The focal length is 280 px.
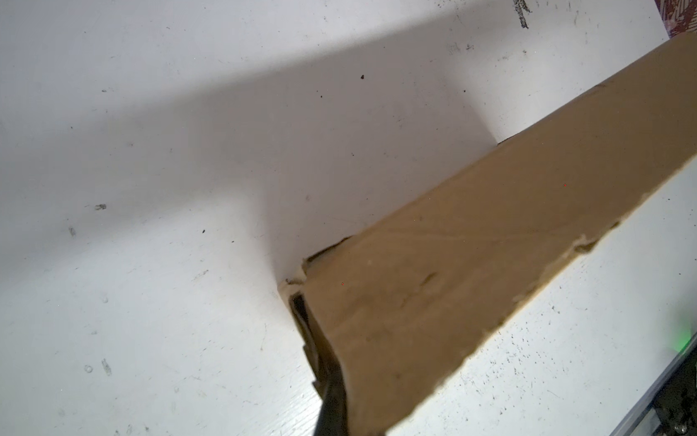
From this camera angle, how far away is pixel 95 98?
0.215 m

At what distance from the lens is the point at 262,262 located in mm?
240

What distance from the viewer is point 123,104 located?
8.68 inches

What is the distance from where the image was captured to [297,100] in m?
0.263

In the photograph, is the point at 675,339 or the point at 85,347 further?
the point at 675,339

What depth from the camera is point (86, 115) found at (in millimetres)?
212

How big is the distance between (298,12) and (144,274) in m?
0.258

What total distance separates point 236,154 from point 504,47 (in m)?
0.340

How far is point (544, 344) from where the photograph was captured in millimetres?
321

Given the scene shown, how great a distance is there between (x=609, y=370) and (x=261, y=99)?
1.615 ft

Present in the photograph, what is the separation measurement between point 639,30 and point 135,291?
0.720 metres

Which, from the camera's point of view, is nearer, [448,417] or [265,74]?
[265,74]

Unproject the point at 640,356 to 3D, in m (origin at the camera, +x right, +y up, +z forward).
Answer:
(0.375, -0.166, 0.365)

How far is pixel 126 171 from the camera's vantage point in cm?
21.7

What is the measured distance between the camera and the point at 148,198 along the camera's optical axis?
21.9 centimetres

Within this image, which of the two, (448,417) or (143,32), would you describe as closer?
(143,32)

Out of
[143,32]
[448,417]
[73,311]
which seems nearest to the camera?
[73,311]

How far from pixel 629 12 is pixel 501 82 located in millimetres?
292

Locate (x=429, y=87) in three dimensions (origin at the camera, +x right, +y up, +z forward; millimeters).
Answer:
(89, 134, 308)

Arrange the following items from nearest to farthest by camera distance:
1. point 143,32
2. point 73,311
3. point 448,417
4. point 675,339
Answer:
point 73,311, point 143,32, point 448,417, point 675,339

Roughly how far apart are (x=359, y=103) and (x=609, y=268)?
14.71 inches

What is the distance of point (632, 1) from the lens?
0.432 meters

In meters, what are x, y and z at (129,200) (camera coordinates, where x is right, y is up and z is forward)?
(-0.170, 0.013, 0.216)
